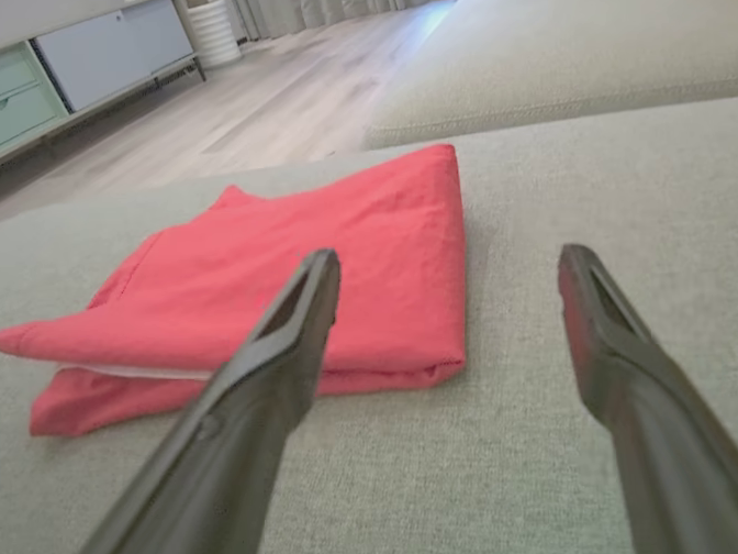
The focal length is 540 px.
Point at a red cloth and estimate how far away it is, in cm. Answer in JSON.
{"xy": [174, 310], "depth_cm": 26.0}
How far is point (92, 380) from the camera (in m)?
0.25
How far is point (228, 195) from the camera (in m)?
0.37
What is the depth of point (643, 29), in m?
0.66
